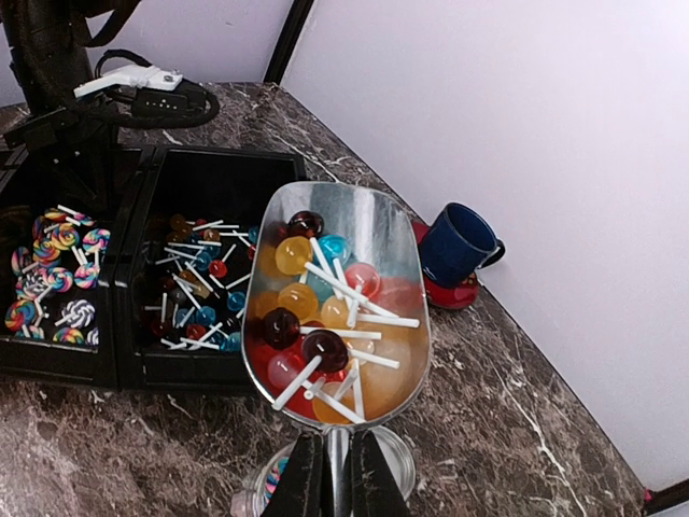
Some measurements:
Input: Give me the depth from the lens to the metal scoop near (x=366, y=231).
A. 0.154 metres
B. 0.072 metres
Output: A.
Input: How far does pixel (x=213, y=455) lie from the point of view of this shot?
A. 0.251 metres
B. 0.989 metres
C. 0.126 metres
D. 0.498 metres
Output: A.
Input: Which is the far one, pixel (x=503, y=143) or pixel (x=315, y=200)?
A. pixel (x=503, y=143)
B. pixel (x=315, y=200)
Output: A.
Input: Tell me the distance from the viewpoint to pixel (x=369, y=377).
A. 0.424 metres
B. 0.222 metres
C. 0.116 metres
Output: C.
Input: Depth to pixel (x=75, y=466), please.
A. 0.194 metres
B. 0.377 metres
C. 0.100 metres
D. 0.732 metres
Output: A.
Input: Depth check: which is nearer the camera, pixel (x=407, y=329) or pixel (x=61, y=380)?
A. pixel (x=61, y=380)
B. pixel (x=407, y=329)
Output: B.
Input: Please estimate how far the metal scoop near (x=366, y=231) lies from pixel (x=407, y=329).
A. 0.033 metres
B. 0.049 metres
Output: B.
